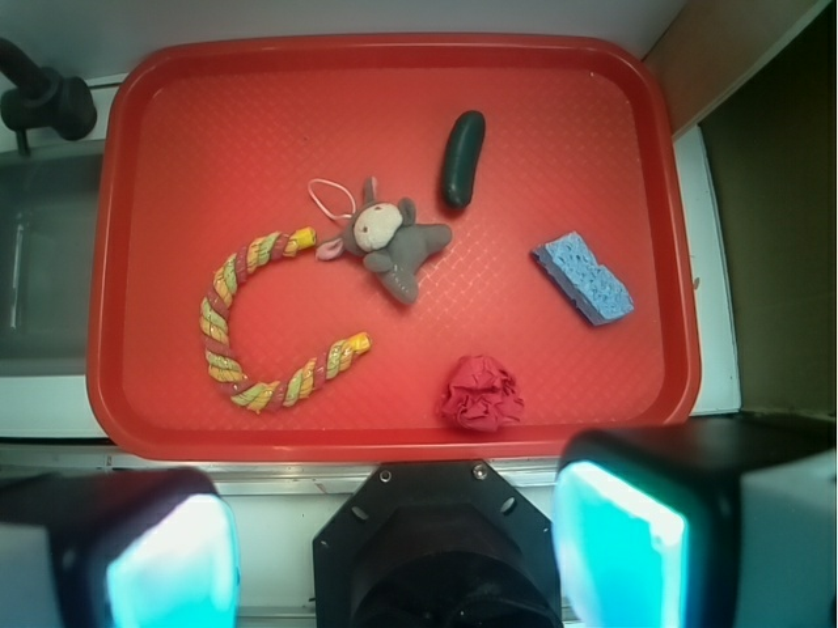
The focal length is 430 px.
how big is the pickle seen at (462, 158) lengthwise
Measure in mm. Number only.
72
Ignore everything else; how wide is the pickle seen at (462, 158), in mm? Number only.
24
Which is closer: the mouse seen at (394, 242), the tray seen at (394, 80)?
mouse
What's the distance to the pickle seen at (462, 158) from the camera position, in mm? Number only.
295
